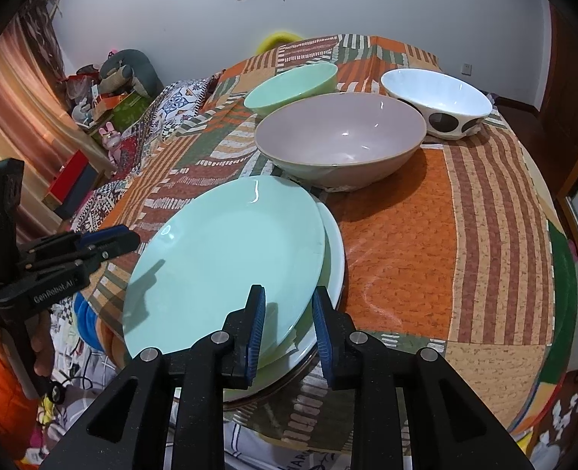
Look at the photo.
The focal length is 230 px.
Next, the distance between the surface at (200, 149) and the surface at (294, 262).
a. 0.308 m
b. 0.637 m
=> a.
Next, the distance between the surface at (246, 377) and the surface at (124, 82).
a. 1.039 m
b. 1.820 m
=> b.
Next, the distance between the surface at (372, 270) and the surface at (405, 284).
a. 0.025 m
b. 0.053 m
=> a.
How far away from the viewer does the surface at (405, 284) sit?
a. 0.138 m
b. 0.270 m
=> a.
